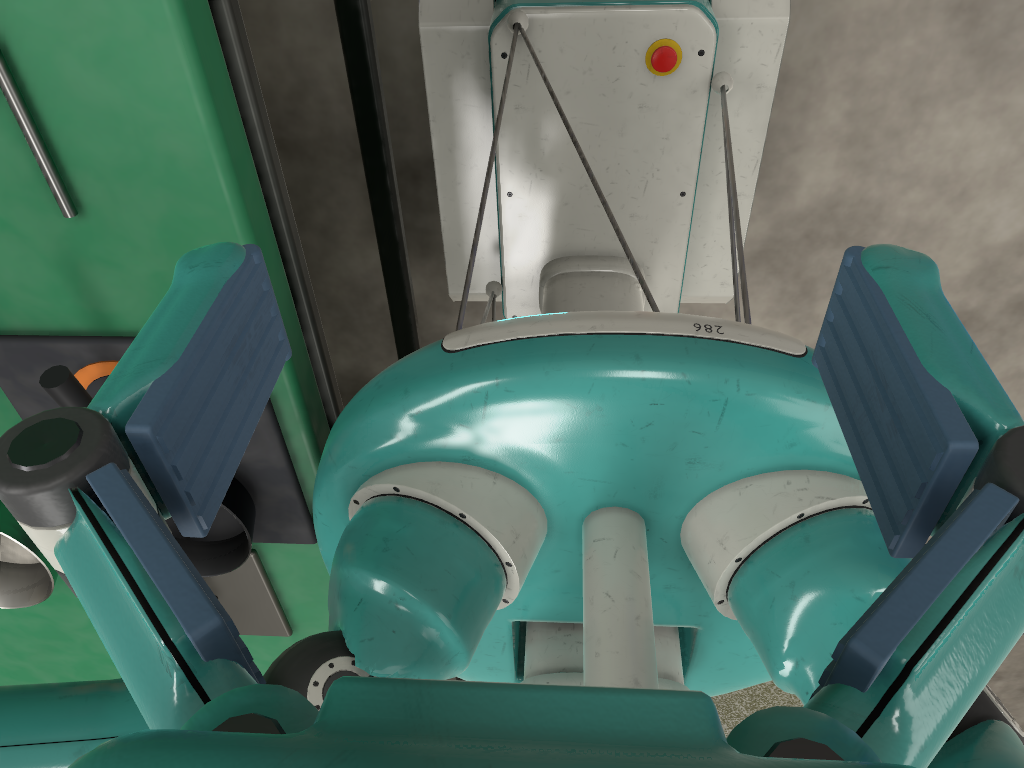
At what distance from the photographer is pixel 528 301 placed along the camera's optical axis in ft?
4.219

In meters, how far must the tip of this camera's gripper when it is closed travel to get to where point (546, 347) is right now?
0.418

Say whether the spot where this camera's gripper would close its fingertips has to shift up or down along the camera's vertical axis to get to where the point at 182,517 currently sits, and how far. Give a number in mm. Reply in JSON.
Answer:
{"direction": "down", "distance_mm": 34}

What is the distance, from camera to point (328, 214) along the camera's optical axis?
1.447 m

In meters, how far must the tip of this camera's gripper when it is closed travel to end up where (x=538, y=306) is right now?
1.163

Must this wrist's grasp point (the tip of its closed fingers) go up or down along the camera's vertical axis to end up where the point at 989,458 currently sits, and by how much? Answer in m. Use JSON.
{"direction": "down", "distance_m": 0.024}

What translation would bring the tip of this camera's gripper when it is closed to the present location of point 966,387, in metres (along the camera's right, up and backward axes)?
(0.052, -0.015, 0.038)

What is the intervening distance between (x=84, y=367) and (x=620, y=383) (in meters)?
0.451

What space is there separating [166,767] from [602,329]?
0.517m

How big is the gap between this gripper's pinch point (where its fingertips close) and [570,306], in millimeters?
1008

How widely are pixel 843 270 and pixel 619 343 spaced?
1.400 feet

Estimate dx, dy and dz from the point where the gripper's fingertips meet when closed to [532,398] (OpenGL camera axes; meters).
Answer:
(0.009, -0.025, -0.413)

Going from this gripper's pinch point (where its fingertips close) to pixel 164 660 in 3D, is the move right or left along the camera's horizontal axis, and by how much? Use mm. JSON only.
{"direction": "left", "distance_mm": 42}

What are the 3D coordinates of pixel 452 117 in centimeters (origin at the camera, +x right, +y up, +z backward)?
(-8.9, 39.7, -114.1)

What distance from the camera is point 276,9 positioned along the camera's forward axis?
3.934ft

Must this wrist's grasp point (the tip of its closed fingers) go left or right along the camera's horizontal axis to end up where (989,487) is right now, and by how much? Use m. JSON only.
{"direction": "right", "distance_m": 0.048}

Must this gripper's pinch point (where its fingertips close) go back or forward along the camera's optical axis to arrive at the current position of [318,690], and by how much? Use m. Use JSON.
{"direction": "forward", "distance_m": 0.349}

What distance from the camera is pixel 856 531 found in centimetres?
54.1

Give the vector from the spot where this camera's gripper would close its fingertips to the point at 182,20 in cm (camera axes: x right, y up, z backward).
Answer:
(-20.6, 20.5, -32.8)

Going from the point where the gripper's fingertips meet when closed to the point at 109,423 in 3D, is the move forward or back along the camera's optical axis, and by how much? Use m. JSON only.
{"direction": "back", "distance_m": 0.036}
